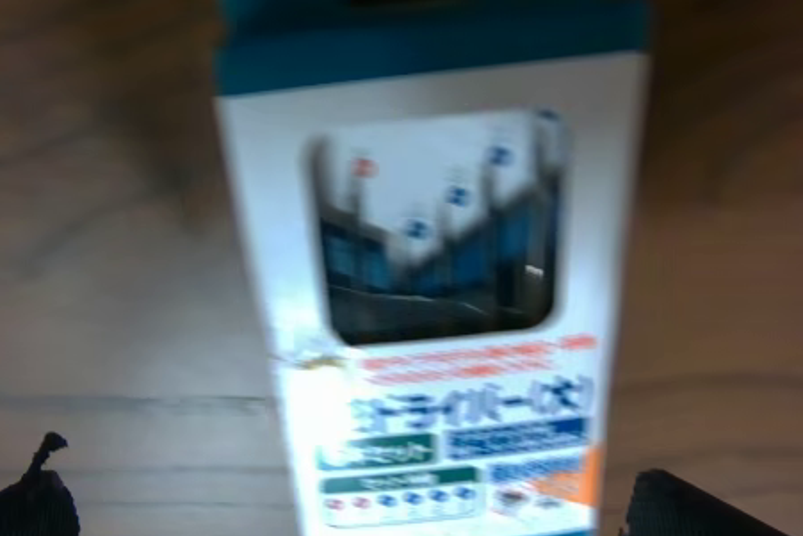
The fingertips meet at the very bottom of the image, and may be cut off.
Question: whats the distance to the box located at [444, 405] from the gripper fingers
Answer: 4.2 centimeters

